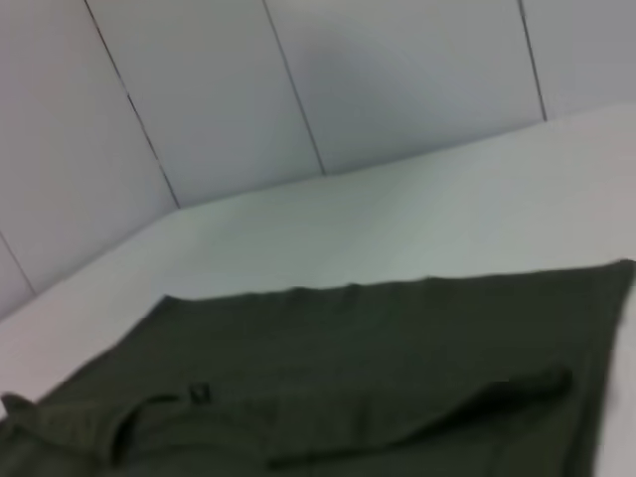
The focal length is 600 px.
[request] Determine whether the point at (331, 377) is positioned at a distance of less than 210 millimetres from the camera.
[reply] No
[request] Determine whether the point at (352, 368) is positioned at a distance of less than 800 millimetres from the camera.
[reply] Yes
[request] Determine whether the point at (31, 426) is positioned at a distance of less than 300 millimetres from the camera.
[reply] No
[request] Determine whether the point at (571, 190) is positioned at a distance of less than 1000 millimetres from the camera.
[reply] Yes
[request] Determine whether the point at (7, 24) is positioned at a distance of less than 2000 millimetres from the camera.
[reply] Yes
